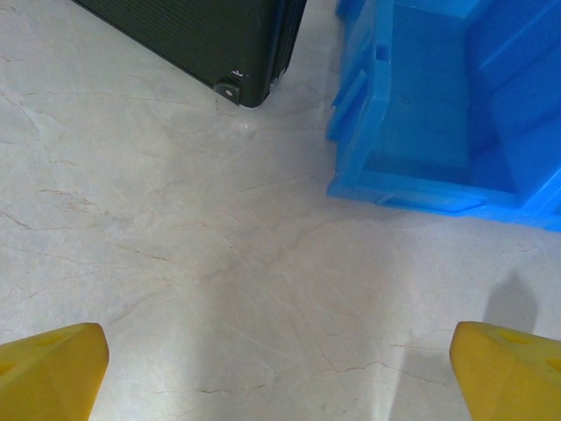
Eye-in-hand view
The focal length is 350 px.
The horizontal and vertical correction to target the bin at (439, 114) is 15.8 cm right and 1.2 cm up.
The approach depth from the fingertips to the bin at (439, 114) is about 26.9 cm.
